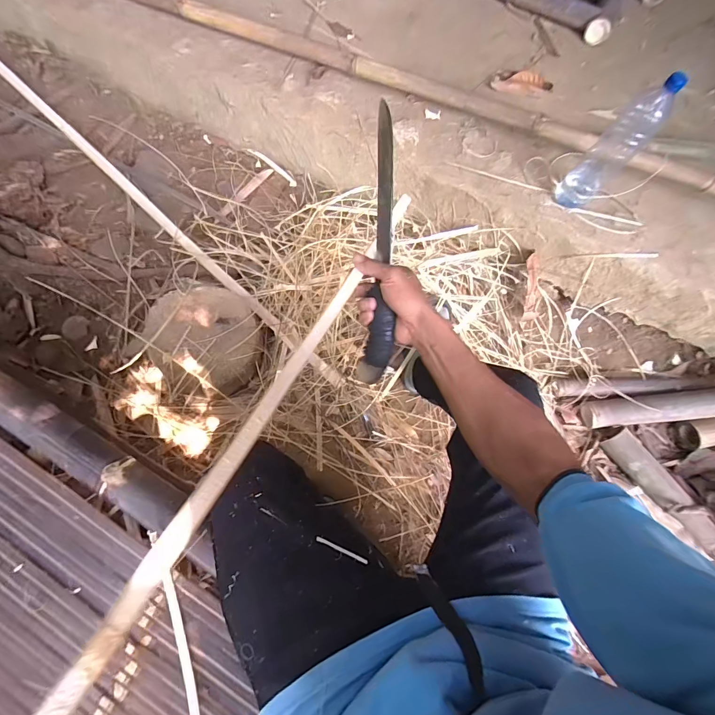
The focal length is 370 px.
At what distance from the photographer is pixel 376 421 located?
38.35 inches

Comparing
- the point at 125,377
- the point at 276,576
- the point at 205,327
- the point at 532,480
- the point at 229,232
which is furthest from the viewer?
the point at 229,232

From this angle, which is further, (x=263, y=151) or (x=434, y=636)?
(x=263, y=151)

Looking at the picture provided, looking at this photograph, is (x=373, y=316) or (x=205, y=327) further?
(x=205, y=327)

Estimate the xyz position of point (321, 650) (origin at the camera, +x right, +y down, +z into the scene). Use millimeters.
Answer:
(-41, 337, 420)

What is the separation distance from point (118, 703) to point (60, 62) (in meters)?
1.678

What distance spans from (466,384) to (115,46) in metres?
1.471

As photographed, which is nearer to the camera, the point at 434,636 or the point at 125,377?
the point at 434,636

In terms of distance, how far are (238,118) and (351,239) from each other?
20.09 inches

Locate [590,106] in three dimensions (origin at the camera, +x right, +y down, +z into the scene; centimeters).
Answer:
(64.2, -69.0, 100.8)

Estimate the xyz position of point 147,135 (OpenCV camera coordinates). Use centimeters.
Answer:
(-66.5, -70.5, 116.1)

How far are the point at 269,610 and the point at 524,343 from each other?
923 millimetres

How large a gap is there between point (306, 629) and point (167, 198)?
117.0 centimetres

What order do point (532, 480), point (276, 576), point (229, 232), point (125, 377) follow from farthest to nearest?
1. point (229, 232)
2. point (125, 377)
3. point (276, 576)
4. point (532, 480)

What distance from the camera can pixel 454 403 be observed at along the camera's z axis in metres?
0.439

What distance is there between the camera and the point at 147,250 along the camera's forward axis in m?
1.076

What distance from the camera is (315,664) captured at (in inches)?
16.34

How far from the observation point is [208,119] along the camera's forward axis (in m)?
1.129

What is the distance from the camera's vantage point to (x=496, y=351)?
1.033 meters

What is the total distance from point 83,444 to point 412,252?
0.853 meters

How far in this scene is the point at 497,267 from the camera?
106.3 centimetres

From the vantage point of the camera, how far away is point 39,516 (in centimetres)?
52.6

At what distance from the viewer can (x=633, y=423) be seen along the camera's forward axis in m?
1.008
